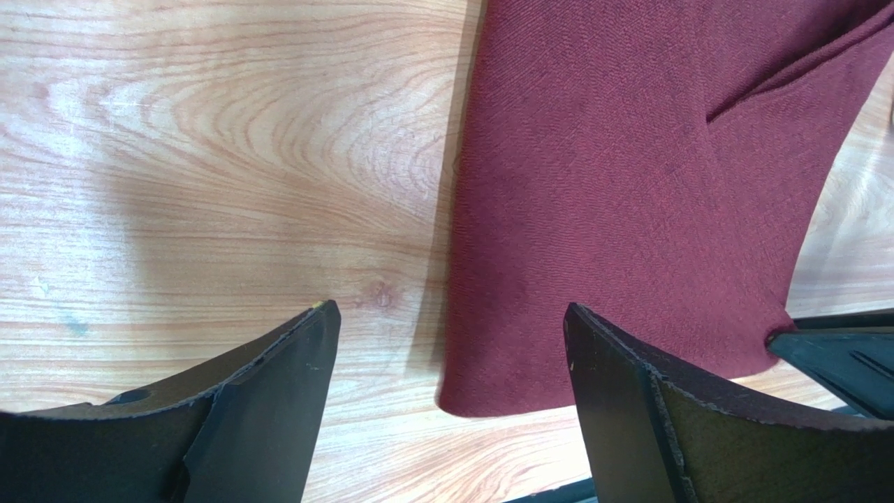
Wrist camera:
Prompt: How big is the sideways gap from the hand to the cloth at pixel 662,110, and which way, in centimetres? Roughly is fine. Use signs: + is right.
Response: 9

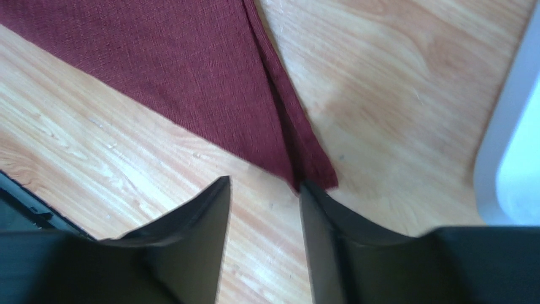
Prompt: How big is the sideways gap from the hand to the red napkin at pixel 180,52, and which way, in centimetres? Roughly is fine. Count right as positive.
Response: -5

